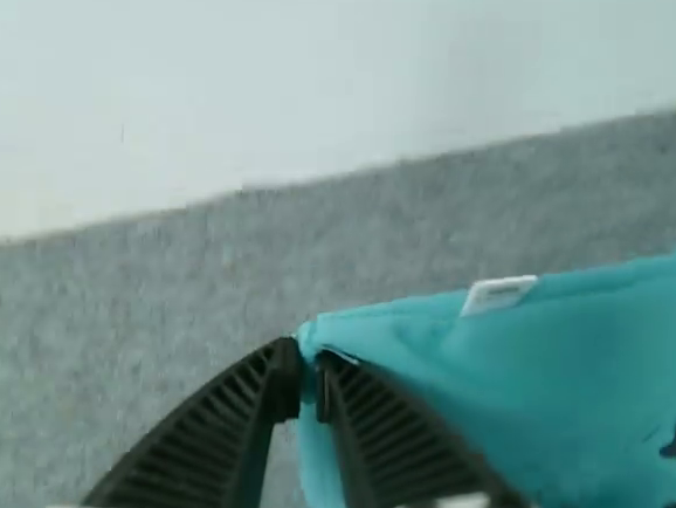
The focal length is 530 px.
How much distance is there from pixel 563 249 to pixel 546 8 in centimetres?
14.3

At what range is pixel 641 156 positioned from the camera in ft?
0.815

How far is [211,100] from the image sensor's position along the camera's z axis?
0.275 metres

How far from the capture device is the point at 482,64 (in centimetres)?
28.0

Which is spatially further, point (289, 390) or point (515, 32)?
point (515, 32)

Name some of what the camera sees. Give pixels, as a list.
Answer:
- teal shirt (523, 370)

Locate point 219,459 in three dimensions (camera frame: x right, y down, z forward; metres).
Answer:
(-0.020, 0.034, 0.089)

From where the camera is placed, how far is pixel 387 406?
104mm

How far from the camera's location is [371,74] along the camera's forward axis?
278mm

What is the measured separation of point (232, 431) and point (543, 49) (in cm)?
26.4

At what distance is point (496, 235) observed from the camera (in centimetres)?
23.5

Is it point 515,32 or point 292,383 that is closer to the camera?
point 292,383

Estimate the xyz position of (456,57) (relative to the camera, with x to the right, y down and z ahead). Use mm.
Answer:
(62, -102, 281)

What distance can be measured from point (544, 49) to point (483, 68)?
0.034 m

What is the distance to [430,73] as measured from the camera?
0.278 metres

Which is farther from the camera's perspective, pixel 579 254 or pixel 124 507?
pixel 579 254

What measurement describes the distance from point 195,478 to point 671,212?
231mm

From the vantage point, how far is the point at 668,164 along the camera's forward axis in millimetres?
245
